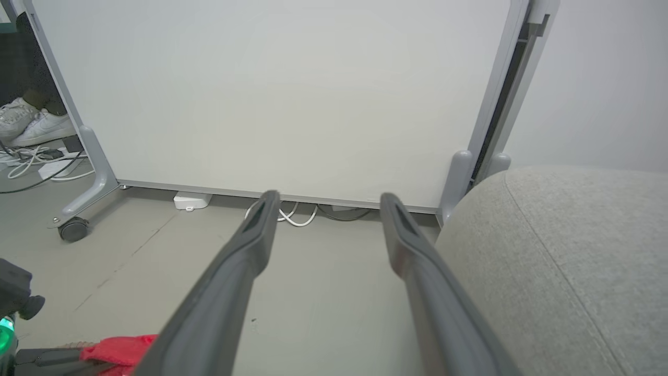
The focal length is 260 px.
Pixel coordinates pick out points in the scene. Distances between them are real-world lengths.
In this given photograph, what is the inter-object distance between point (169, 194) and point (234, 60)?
53.0 centimetres

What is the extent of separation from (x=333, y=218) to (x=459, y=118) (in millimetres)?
408

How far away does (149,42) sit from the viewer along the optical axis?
1.713 feet

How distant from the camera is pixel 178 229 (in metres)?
0.690

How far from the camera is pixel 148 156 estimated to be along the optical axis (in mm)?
689

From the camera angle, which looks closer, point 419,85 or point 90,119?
point 419,85

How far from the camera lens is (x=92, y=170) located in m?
0.948

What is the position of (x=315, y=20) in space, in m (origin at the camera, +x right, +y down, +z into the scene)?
(-0.030, -0.308, 0.463)

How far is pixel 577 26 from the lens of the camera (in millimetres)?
407

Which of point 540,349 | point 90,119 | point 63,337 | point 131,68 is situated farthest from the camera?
point 90,119

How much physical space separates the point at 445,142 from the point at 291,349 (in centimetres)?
51.3

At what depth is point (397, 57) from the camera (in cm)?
48.0

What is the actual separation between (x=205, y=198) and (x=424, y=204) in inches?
24.82

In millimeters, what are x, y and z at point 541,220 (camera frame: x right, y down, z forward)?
(185, 29, 219)

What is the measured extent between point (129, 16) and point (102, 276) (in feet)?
1.848

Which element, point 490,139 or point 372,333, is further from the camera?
point 490,139

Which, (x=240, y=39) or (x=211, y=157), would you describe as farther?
(x=211, y=157)

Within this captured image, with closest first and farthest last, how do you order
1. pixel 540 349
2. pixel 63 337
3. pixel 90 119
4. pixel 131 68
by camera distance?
pixel 540 349 < pixel 63 337 < pixel 131 68 < pixel 90 119

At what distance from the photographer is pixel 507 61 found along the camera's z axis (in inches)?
18.06

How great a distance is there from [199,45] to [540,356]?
2.207 ft

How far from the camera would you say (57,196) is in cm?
80.6

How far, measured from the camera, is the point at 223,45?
20.03 inches

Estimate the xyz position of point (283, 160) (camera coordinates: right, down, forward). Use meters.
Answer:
(-0.120, -0.069, 0.636)
